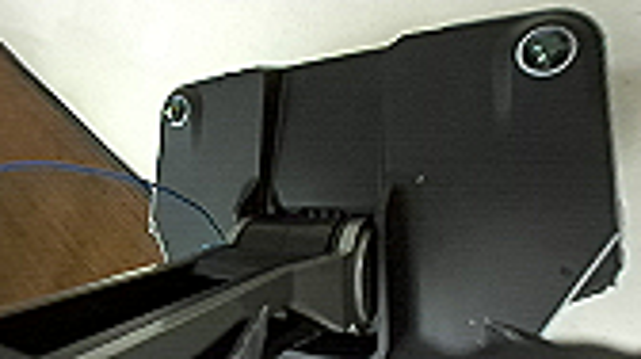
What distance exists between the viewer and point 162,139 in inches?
24.62

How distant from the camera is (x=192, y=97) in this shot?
0.598 meters

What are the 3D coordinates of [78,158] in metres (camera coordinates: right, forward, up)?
(-0.725, 1.031, 0.064)

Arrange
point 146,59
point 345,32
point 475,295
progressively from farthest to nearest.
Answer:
point 146,59 > point 345,32 > point 475,295

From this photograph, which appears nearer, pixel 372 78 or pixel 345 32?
pixel 372 78

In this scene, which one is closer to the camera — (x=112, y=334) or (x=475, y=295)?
(x=112, y=334)

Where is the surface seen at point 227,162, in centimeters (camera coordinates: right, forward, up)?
(-14.9, 55.5, 2.8)

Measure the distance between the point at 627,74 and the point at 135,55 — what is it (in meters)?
1.198

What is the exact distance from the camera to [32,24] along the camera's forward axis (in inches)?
51.40

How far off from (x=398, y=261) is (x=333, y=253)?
0.340 ft

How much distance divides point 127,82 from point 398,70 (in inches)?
38.07

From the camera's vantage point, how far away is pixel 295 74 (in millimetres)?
570

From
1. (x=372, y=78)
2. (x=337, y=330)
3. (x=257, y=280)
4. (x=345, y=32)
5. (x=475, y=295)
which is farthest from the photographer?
(x=345, y=32)

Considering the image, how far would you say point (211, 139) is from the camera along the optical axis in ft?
1.889

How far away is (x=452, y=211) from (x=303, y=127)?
259mm

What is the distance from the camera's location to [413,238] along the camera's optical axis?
1.333 ft

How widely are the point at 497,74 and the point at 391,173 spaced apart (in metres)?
0.165

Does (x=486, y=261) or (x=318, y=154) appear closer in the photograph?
(x=486, y=261)

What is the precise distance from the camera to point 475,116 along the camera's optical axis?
0.399 m

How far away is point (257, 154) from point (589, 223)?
419 mm

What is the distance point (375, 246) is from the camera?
38.4cm

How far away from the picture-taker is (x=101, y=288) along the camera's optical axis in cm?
24.2

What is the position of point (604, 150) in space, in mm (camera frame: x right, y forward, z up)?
(287, 346, 29)
